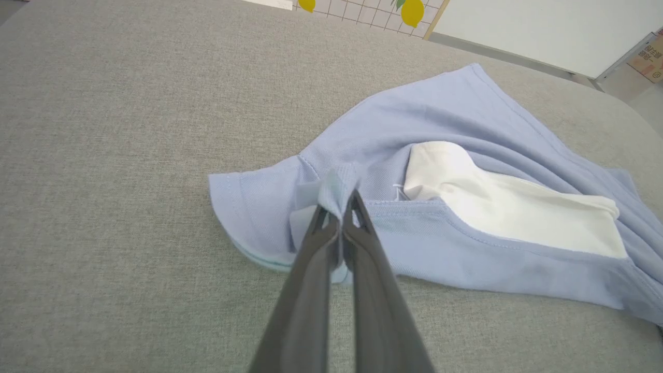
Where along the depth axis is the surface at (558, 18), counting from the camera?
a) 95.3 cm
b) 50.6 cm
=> a
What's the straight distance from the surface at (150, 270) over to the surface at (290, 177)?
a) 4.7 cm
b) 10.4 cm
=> b
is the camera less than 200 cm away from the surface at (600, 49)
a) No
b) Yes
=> b
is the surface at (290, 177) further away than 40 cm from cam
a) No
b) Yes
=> a
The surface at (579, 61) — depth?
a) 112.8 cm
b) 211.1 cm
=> a
